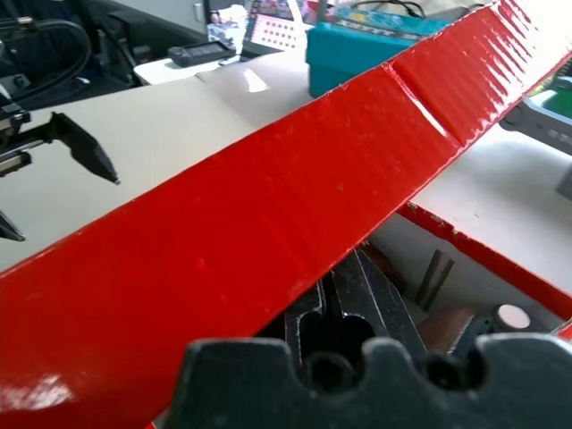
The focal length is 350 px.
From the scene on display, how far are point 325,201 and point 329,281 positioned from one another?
0.055 feet

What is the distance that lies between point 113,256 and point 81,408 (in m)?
0.03

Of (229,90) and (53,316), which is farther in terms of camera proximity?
(229,90)

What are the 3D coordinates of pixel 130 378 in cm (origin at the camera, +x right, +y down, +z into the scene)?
(-3.2, 3.5, 7.4)

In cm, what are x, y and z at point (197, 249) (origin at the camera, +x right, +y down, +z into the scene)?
(-1.7, 0.8, 7.2)

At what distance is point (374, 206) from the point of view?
0.255ft

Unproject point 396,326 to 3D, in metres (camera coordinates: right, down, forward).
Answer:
(0.021, 0.021, 0.065)

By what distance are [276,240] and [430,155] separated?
0.04 m

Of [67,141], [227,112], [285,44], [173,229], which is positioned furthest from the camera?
[285,44]

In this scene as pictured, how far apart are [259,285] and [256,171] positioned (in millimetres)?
24

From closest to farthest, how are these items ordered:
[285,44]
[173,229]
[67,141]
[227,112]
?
[173,229] < [67,141] < [227,112] < [285,44]

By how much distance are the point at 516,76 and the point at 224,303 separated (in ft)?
0.34

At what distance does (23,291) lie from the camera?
0.248 feet

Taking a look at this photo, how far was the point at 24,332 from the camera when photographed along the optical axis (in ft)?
0.24

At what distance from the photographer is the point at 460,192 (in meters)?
0.37

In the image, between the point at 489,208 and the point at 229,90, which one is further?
the point at 229,90

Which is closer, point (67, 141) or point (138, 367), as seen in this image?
point (138, 367)

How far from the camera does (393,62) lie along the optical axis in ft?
0.31

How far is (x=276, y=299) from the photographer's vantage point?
0.07 metres

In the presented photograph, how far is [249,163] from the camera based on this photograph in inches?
2.95

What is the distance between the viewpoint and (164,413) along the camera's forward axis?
69 mm

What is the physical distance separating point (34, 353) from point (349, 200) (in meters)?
0.07

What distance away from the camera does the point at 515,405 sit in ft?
0.16
